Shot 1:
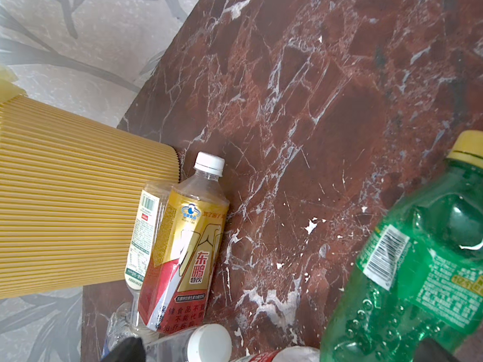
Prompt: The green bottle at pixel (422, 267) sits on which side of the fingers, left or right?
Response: Right.

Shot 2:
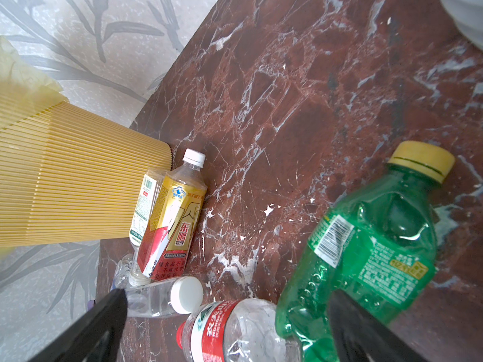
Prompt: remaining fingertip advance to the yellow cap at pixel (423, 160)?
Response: 5.7 centimetres.

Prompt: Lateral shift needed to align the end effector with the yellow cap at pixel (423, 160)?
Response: 12.5 centimetres right.

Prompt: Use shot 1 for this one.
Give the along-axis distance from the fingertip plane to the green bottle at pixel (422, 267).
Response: 5.9 centimetres.

